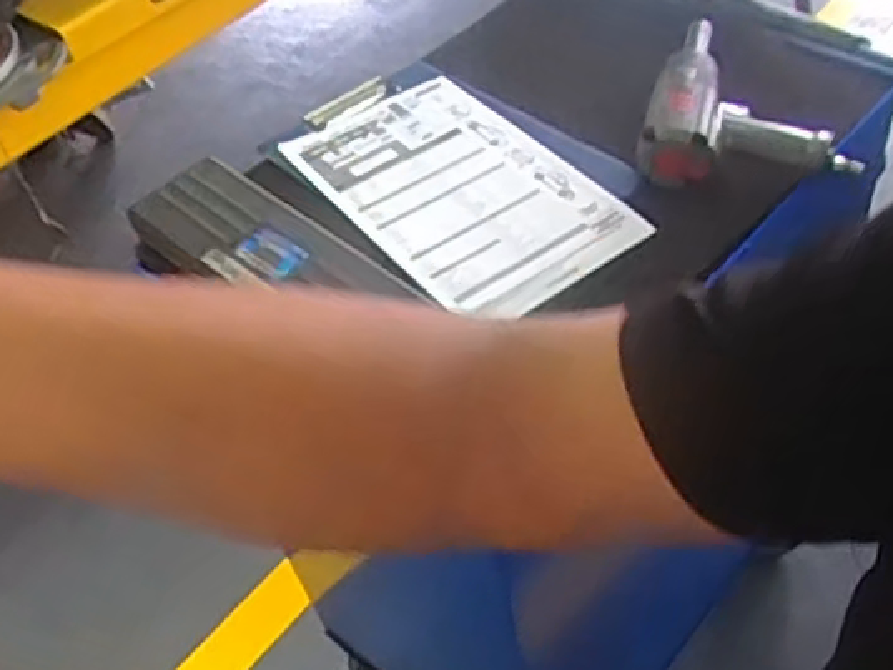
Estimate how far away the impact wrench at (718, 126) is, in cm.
96.6
